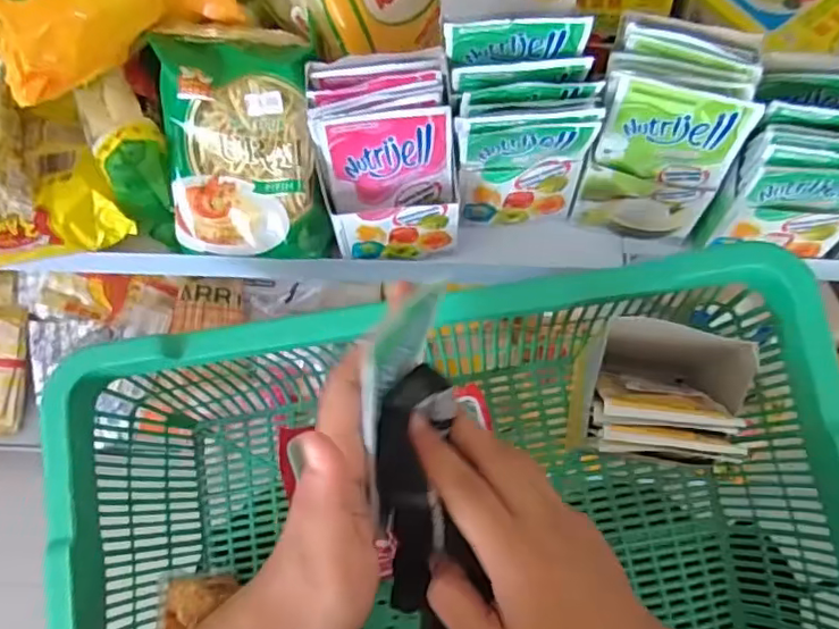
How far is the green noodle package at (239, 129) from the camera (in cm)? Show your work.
Edges: (227, 30), (253, 256)
Actual span ≈ 14.4 cm
Span in the image = √((253 − 227)² + (256 − 30)²) = 227 px
Focal length ≈ 630 px
Depth = focal length × actual span ÷ span in the image = 630 × 14.4 ÷ 227 = 40.0 cm
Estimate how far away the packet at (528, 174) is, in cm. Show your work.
Edges: (455, 130), (600, 130)
Actual span ≈ 9.3 cm
Span in the image = 600 − 455 = 145 px
Depth = focal length × actual span ÷ span in the image = 630 × 9.3 ÷ 145 = 40.4 cm
